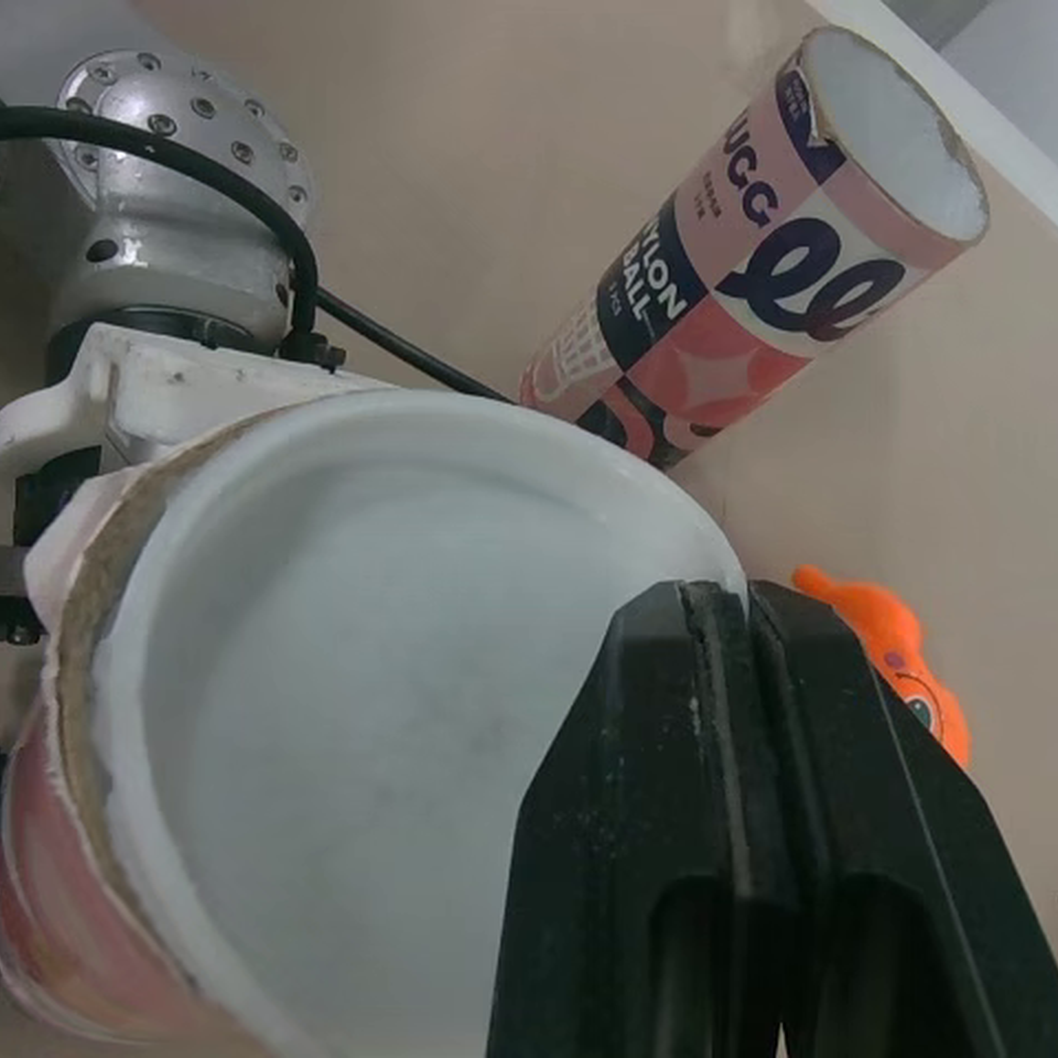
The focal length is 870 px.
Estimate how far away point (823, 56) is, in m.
0.228
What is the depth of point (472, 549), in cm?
10.1
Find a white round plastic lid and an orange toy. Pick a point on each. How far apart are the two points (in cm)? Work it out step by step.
White round plastic lid: at (355, 638), depth ≈ 9.2 cm
Orange toy: at (884, 622), depth ≈ 33.0 cm
Gap in the image plane ≈ 12.5 cm
Depth gap = 33.0 - 9.2 = 23.8 cm
Distance = √(gap in the image plane² + depth gap²) = √(12.5² + 23.8²) = 26.9 cm
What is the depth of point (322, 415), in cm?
8.5
